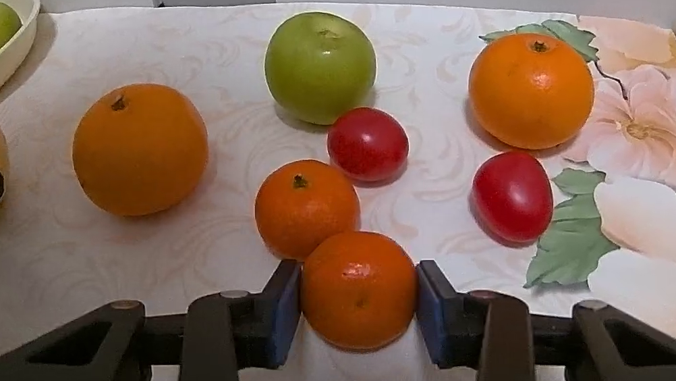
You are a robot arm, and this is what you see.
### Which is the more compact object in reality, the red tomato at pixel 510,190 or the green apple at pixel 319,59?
red tomato

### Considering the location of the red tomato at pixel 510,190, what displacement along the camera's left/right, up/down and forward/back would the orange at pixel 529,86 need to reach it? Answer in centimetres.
1.6 left / 4.1 down / 2.2 back

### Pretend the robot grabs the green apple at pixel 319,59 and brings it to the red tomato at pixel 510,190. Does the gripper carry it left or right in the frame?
right

